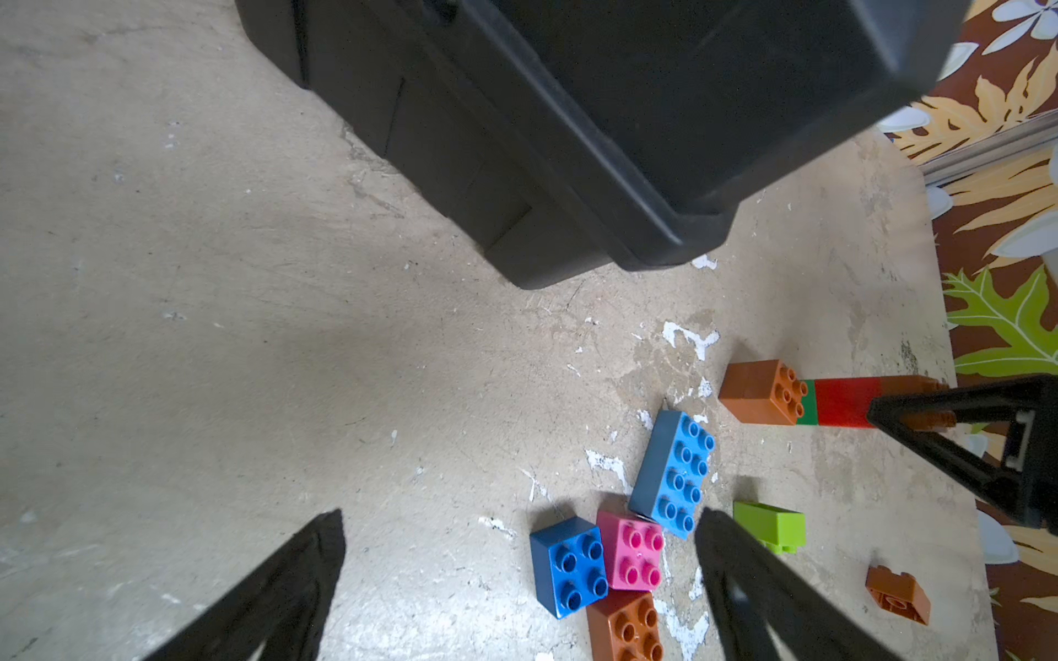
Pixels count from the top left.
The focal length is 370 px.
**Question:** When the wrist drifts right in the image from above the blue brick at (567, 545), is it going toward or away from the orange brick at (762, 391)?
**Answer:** Toward.

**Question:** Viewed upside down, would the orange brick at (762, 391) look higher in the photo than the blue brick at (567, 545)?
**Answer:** No.

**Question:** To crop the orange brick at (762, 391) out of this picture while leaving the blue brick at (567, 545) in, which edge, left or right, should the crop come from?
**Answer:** Right.

